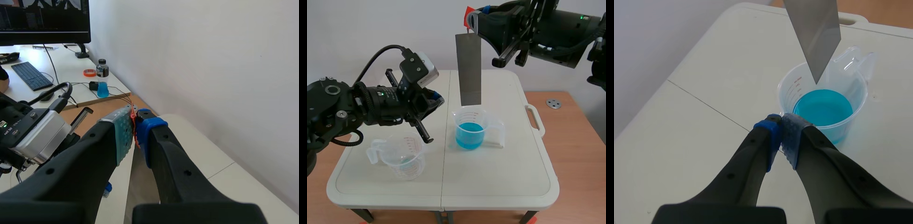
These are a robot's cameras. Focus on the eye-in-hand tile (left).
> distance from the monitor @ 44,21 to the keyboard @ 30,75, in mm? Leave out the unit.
360
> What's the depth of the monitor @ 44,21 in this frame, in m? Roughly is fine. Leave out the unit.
1.15
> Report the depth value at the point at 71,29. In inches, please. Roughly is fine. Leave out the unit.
49
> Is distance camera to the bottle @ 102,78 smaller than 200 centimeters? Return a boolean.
true
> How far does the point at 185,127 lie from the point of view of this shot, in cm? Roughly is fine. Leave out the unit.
62
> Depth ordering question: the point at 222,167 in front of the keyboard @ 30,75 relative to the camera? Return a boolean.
true
